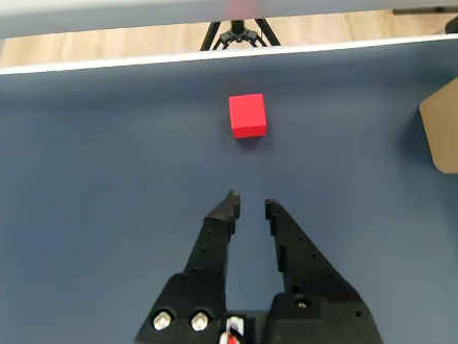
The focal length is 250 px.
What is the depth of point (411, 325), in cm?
21.1
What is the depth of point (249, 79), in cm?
26.5
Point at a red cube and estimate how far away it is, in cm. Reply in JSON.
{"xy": [247, 107], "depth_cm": 23.1}
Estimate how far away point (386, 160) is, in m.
0.24
